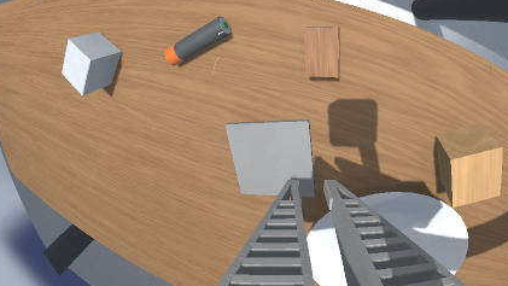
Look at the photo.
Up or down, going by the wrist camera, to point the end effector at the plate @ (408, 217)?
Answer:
down
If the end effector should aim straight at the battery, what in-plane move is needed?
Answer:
84 millimetres to the left, then 74 millimetres up
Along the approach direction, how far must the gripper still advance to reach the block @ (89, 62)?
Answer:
114 millimetres
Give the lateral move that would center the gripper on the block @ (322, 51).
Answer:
16 millimetres to the right
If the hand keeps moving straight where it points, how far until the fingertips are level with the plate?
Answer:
84 millimetres
